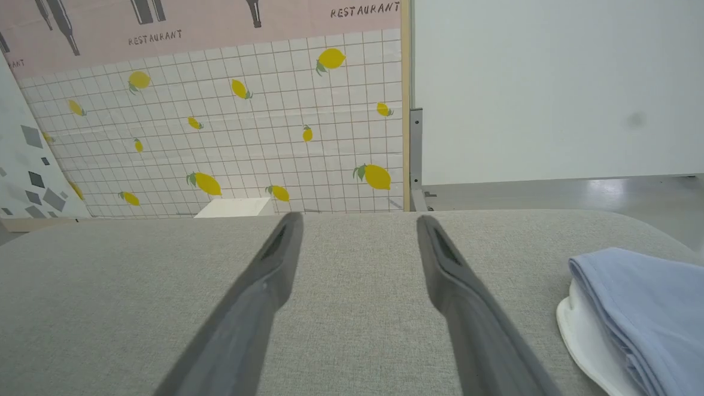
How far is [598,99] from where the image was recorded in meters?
0.90

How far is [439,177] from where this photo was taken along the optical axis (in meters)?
1.08

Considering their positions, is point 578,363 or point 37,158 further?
point 37,158

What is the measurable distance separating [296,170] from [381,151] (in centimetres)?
28.1

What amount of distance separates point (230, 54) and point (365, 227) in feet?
2.27

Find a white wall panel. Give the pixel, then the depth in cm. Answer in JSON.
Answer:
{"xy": [565, 82], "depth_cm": 89.0}

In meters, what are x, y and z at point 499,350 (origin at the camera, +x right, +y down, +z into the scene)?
(0.031, 0.032, 0.061)

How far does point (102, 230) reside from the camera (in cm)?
48.6

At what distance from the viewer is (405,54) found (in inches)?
30.12

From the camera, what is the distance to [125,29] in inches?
31.29

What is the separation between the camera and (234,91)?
2.809 feet

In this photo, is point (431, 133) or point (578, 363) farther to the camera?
point (431, 133)

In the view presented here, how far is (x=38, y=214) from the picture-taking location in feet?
3.97

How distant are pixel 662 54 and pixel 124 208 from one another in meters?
1.89

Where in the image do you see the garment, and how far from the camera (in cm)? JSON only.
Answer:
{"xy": [660, 316], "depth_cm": 21.2}

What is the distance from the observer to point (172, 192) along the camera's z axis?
1.06 meters

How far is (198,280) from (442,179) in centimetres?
92.5

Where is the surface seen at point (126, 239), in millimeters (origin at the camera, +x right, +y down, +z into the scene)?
(-347, 64, 444)

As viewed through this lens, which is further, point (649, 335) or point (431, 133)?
point (431, 133)
